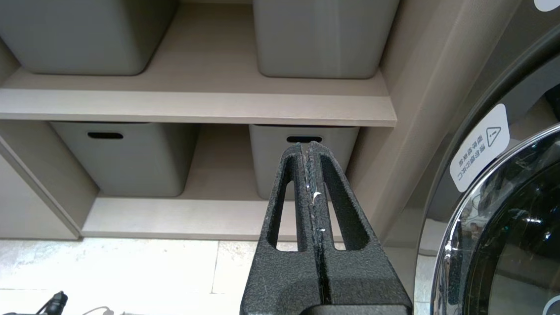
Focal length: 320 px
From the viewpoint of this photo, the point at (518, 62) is 0.277 m away.
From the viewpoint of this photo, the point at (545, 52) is 0.253 m away.
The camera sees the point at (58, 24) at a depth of 0.532 m.
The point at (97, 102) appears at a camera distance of 0.570 m.
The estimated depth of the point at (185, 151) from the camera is 0.914 m.
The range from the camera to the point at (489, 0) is 0.348 m.
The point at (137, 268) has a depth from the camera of 0.817 m.
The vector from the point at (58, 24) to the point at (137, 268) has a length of 0.578 m.
